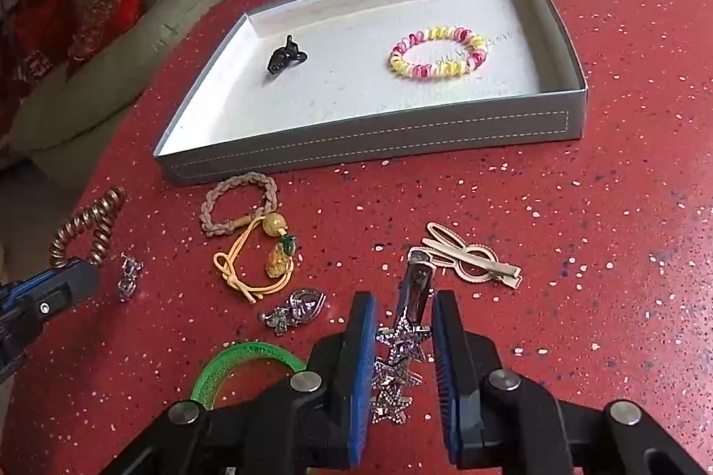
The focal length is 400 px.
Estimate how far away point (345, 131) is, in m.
0.22
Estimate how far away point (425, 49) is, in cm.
29.6
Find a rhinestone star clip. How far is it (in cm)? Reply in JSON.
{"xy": [402, 362], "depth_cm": 12.1}
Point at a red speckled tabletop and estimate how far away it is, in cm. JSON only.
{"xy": [706, 215], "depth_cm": 16.6}
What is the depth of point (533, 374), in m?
0.15
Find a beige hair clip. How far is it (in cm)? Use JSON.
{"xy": [471, 258], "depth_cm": 18.8}
